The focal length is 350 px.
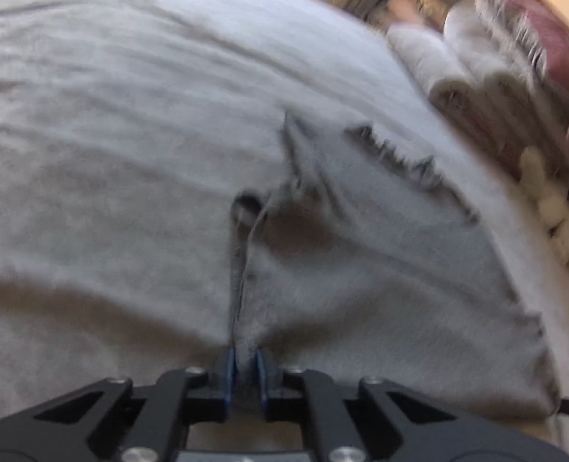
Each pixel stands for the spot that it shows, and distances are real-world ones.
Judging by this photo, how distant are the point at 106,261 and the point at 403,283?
20.6cm

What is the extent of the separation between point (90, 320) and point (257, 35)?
1.765ft

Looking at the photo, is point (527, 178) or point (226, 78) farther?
point (527, 178)

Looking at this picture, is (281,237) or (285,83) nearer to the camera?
(281,237)

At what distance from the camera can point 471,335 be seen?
265 millimetres

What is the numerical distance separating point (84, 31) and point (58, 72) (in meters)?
0.118

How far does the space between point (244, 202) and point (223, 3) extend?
594mm

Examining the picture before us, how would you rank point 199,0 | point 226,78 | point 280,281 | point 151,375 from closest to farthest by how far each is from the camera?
1. point 151,375
2. point 280,281
3. point 226,78
4. point 199,0

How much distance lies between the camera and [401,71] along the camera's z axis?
93.7cm

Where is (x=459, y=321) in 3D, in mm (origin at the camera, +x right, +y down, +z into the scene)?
(151, 72, 269)

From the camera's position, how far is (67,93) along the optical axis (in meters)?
0.231

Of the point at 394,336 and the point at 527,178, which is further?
the point at 527,178

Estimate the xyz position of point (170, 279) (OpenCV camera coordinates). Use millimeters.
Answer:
(-59, 25, 177)

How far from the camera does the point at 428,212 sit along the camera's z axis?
1.244 feet

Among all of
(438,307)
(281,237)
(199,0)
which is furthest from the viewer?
(199,0)

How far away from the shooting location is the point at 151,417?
66 millimetres

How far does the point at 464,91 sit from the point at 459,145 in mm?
201

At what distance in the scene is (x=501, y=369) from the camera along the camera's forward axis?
253 mm

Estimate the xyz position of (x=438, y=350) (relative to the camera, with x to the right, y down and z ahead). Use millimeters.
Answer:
(114, 83, 229)

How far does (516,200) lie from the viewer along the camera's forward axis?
0.694 meters

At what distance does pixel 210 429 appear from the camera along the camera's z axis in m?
0.136

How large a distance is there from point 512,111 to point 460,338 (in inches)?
31.00

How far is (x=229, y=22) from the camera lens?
20.59 inches
